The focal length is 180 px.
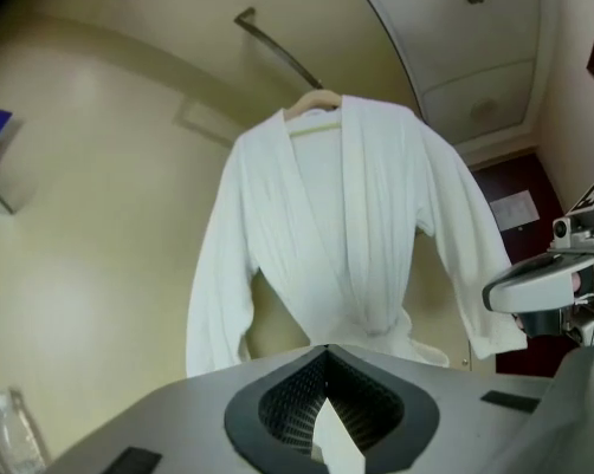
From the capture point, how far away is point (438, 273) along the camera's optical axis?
0.531 m

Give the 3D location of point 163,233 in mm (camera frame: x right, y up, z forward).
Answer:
(-268, 12, 329)

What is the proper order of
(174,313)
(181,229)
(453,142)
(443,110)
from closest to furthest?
1. (174,313)
2. (181,229)
3. (443,110)
4. (453,142)

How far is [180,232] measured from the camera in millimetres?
354

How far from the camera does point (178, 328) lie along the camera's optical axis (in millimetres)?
287

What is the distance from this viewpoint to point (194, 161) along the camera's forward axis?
16.62 inches

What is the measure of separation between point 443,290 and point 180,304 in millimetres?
791

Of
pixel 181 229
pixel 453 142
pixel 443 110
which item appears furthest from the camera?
pixel 453 142

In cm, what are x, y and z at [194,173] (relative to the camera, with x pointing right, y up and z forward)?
(-25.3, 15.8, 41.4)

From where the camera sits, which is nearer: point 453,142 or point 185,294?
point 185,294

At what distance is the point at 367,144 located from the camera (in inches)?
11.79

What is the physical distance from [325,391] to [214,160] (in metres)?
0.545

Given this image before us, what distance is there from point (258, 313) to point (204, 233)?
0.222 meters

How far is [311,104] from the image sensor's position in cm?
41.6

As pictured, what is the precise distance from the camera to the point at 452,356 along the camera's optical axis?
16.24 inches

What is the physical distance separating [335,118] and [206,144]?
13.60 inches

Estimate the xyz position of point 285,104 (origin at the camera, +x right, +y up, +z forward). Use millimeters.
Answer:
(-65, 570, 692)

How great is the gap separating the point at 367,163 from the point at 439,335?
0.663 m

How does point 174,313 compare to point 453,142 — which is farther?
point 453,142

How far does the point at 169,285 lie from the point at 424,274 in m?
0.781

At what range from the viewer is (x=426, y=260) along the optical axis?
574 millimetres

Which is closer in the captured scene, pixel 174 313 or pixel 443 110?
pixel 174 313

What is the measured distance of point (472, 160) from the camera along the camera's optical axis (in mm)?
870
